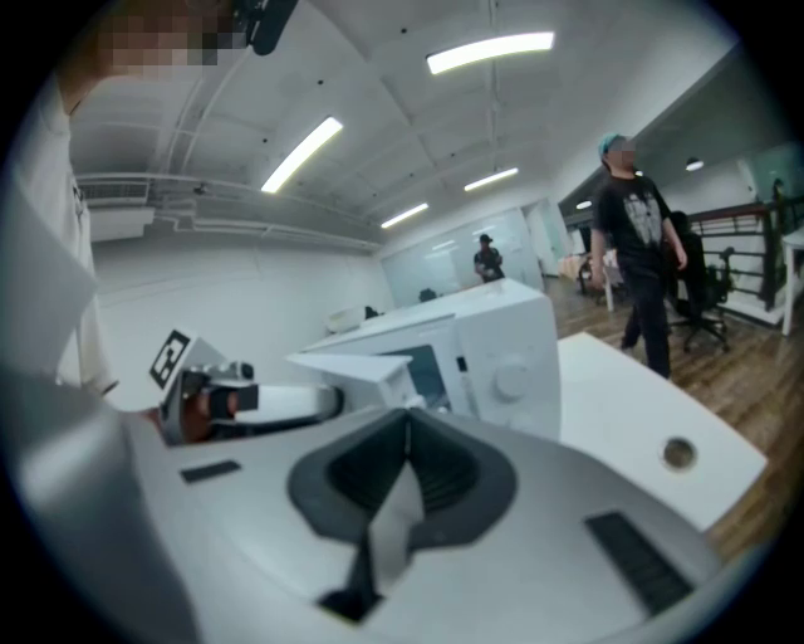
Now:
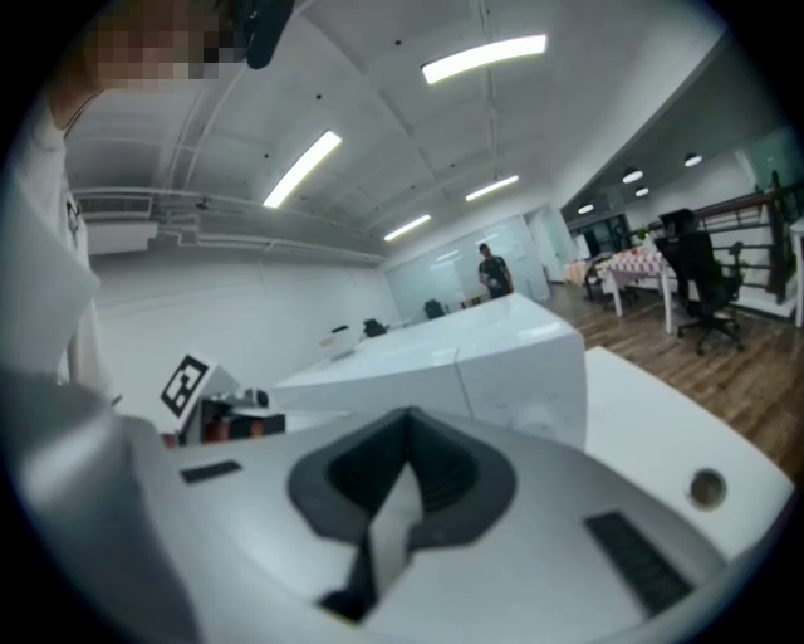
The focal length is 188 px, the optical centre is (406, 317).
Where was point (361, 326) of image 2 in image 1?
[356, 313]
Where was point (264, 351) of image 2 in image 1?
[260, 337]
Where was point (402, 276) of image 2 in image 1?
[398, 264]
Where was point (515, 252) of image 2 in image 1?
[511, 244]
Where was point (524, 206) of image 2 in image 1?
[522, 199]
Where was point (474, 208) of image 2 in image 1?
[472, 198]
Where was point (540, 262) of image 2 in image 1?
[536, 255]
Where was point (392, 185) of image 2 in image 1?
[391, 173]
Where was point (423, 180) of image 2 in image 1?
[423, 169]
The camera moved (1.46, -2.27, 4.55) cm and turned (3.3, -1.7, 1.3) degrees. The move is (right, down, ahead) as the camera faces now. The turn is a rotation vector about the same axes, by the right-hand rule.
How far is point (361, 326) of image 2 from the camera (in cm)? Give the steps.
Match in image 1: (356, 313)
Lens distortion: small
With the camera's turn undone = (356, 313) rotated by (-3.3, 1.7, -1.3) degrees = (362, 325)
Disparity in x = 362 - 361 = 1 px, too small to triangulate
Depth by eye ≈ 452.8 cm
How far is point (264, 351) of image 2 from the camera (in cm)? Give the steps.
Match in image 1: (260, 337)
Lens distortion: too large to triangulate
Depth by eye ≈ 249.4 cm
